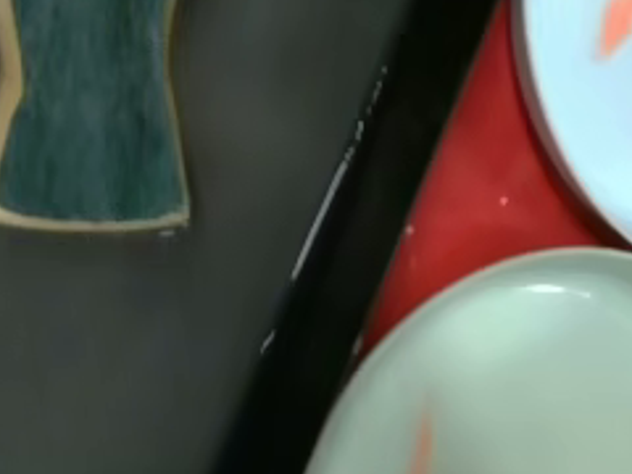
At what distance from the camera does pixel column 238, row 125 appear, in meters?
0.253 meters
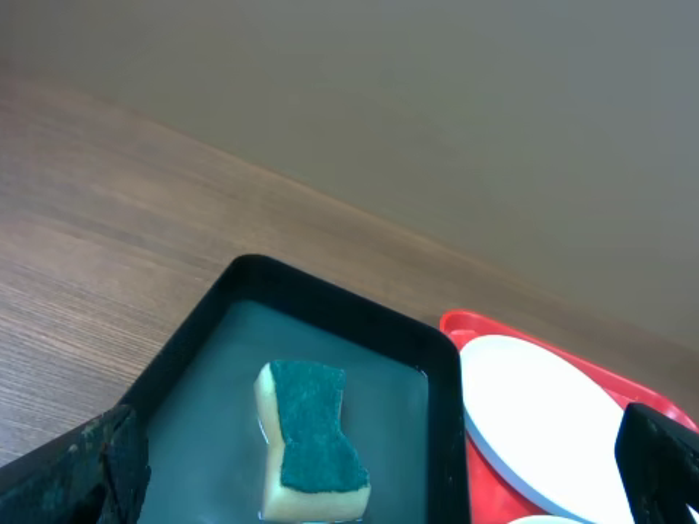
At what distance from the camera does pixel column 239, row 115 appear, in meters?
0.588 meters
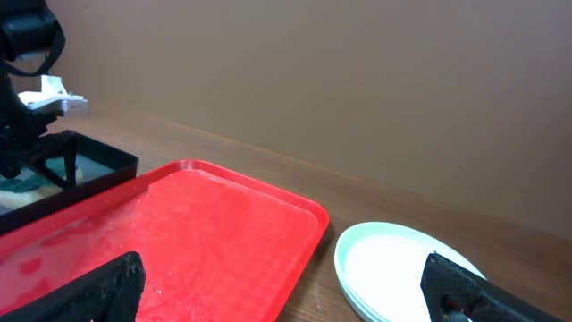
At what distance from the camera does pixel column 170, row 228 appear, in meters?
0.374 meters
